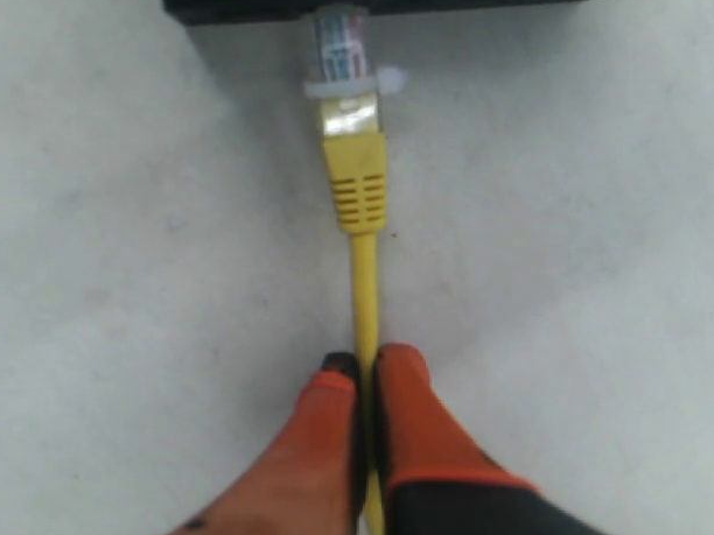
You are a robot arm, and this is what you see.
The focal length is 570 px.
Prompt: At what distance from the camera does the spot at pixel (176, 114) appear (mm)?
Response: Approximately 116 millimeters.

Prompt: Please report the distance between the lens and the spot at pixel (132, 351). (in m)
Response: Approximately 0.129 meters.

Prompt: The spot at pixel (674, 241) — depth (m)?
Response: Approximately 0.146 meters.

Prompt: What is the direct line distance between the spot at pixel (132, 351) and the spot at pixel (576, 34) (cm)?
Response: Approximately 12.1 centimeters.

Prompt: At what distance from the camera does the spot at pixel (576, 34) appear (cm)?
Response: Approximately 12.6 centimeters.

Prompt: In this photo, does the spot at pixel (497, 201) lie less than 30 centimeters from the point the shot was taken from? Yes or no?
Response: Yes.

